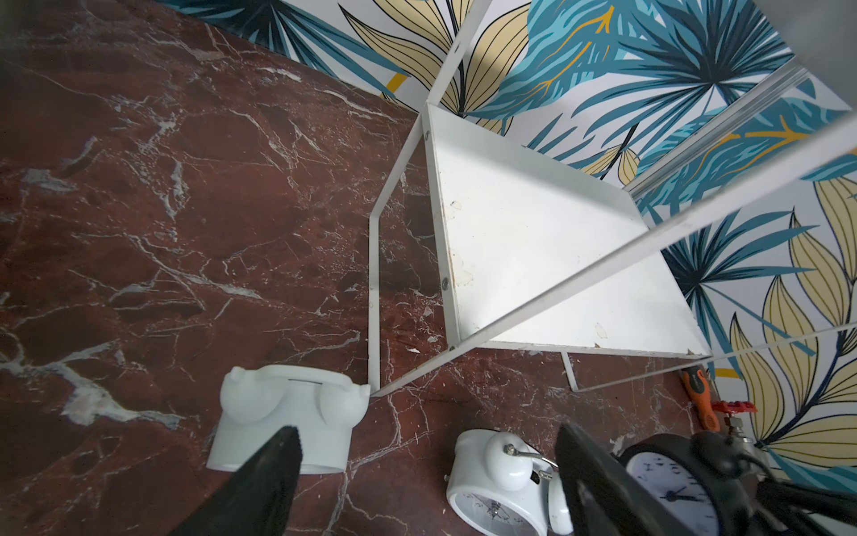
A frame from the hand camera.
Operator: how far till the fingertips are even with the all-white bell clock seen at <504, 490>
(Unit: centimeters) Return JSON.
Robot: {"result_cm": 6.4}
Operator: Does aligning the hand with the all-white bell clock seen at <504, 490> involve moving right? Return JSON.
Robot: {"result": true}
